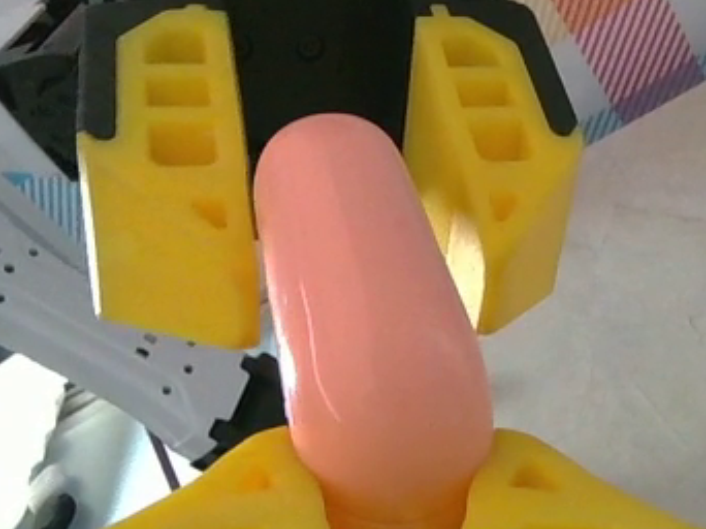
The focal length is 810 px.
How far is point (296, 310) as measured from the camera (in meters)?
0.089

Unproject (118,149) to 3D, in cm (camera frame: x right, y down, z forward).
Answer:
(-3.6, -1.8, 12.4)

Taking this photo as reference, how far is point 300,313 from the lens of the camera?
3.46 inches

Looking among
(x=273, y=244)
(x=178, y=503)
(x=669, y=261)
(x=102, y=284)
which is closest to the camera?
(x=178, y=503)

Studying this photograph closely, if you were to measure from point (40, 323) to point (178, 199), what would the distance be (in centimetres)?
37.7

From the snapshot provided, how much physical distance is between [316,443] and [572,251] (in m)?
0.593

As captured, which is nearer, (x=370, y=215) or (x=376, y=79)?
(x=370, y=215)

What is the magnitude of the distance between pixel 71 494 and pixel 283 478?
0.848 metres

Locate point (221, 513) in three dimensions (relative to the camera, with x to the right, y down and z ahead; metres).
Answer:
(-0.012, 0.022, 0.077)

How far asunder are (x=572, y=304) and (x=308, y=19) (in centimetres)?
47.8

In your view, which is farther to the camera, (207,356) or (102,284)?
(207,356)

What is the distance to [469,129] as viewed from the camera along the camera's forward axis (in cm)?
14.0

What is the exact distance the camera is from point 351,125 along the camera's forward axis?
0.347 feet

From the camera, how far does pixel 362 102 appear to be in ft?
0.601

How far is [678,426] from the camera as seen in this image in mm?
497

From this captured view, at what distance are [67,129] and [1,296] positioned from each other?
199 millimetres

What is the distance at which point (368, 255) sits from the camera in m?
0.089

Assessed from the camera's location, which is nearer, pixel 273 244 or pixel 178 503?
pixel 178 503

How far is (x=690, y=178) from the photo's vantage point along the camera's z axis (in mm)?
619

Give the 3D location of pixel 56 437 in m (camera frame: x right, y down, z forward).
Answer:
(-0.336, 0.194, 0.957)

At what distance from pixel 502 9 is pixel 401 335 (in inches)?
4.03

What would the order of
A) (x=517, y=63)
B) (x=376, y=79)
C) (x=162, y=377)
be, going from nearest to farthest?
(x=517, y=63)
(x=376, y=79)
(x=162, y=377)

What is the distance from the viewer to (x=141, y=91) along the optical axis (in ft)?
0.437
